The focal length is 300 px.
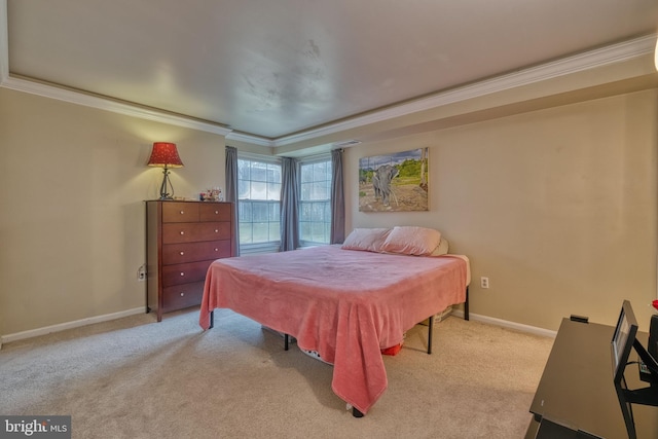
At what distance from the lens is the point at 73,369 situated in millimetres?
2152

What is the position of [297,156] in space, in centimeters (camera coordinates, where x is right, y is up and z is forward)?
(-53, 107, 507)

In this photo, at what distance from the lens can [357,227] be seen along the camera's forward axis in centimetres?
425

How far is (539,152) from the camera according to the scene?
2.76 metres

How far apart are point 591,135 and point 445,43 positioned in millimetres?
1557

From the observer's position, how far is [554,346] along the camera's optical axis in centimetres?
127

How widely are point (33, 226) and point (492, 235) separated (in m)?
4.41

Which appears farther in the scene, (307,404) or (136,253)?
(136,253)

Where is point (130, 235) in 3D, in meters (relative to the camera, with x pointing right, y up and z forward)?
(-2.22, -0.18, 3.32)

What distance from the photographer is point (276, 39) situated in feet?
6.57

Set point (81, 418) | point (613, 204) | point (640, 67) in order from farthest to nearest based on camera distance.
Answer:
point (613, 204) > point (640, 67) > point (81, 418)

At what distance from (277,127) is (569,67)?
126 inches

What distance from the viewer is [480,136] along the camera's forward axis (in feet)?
10.2

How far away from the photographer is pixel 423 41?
80.3 inches

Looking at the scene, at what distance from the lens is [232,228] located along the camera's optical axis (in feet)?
12.3

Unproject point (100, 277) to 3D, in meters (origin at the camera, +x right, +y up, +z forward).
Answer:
(-2.40, -0.60, 3.12)

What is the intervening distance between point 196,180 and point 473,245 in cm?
344

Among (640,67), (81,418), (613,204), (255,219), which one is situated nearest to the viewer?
(81,418)

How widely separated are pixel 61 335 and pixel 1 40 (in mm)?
2423

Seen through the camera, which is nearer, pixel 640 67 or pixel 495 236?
pixel 640 67

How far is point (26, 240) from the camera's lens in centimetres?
269

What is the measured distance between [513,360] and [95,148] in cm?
431

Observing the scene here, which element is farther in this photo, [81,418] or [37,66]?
[37,66]
